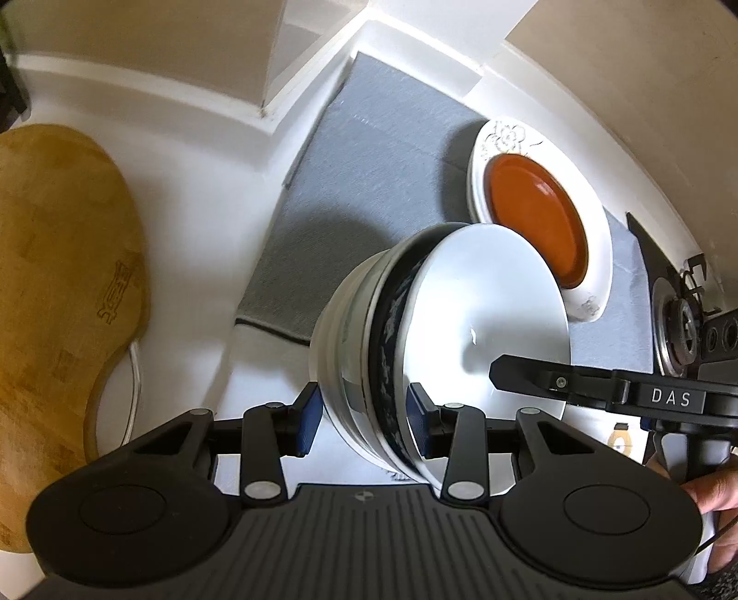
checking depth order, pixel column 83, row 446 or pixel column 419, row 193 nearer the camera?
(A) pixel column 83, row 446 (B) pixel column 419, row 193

A

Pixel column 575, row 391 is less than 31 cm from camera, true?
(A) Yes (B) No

A

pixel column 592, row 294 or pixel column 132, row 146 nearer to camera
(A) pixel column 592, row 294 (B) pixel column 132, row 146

B

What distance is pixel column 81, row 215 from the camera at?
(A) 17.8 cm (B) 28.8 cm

A

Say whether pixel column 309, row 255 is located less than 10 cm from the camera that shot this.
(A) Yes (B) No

B

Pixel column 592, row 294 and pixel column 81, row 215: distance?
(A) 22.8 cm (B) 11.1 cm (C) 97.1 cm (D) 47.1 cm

D

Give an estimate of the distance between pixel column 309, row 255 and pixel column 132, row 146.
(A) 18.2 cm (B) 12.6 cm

A

